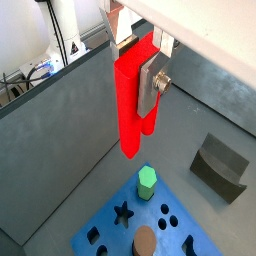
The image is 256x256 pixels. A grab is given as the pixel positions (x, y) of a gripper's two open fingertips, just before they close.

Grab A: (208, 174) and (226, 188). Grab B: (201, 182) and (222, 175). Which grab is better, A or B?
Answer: B

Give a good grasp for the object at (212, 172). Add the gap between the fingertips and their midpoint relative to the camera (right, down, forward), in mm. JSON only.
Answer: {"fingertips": [[217, 193], [225, 174]], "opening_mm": 53, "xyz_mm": [250, 107, 403]}

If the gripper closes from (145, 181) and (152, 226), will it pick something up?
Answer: No

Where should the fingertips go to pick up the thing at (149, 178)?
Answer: [[133, 179], [159, 189]]

